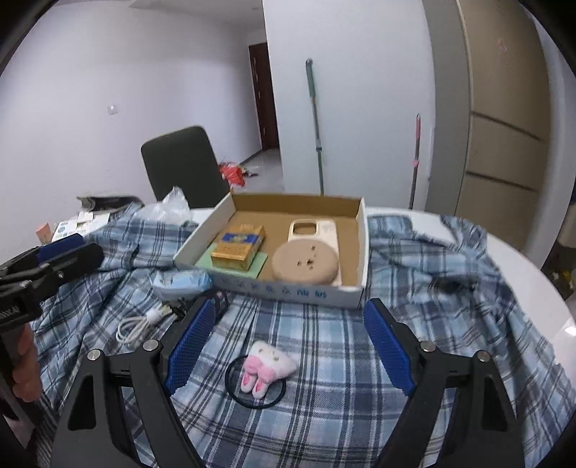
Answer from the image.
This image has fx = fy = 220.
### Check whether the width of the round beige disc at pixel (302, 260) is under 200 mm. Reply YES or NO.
YES

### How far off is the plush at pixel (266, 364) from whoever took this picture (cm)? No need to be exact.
approximately 16 cm

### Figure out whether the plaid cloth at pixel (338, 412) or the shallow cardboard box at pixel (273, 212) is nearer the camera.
the plaid cloth

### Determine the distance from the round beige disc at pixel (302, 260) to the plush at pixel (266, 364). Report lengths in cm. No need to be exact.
approximately 13 cm

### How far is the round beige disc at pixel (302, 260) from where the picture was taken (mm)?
approximately 260 mm

